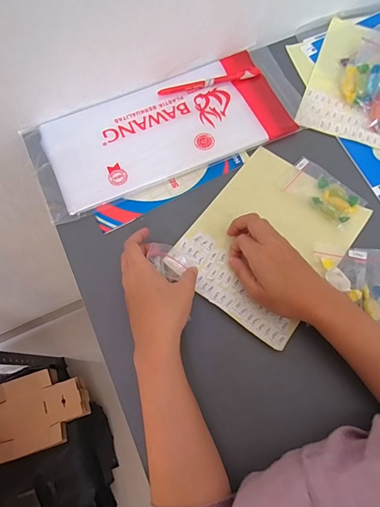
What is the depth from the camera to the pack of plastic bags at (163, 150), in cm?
45.0
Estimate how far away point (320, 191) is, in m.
0.41
